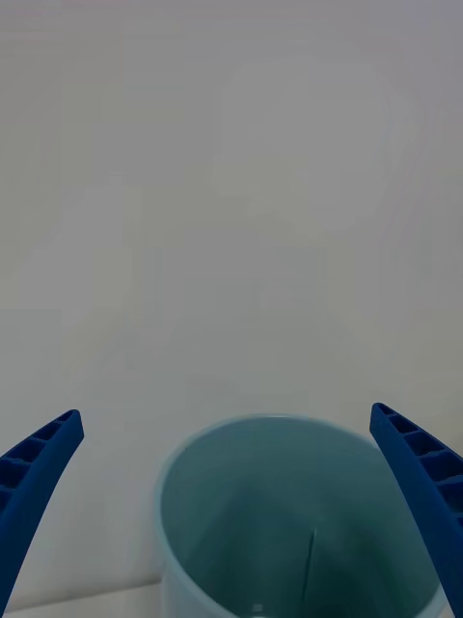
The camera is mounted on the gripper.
Taking 500mm as the threshold, is the surface at (128, 407) beyond it from the camera? Answer: No.
Depth of the surface at (70, 263) from the viewer in millimeters? Tell me briefly. Answer: The surface at (70, 263) is at a depth of 278mm.
Find a light blue bin. Give the pixel, then the depth in millimeters. Answer: (290, 511), 301mm
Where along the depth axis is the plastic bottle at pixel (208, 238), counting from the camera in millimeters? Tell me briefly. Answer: This photo doesn't show any plastic bottle.
